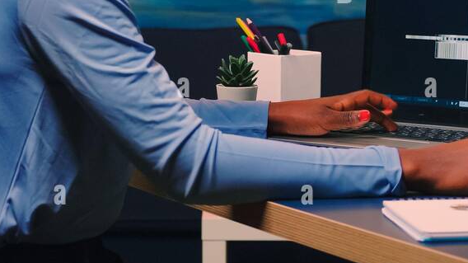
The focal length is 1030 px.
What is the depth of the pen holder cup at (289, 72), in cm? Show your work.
Edges: (248, 59), (321, 59)
True size ≈ 13.3 cm
Apparent size = 321 − 248 = 73 px
Distance = focal length × true size / apparent size = 1030 × 13.3 / 73 = 187.7 cm
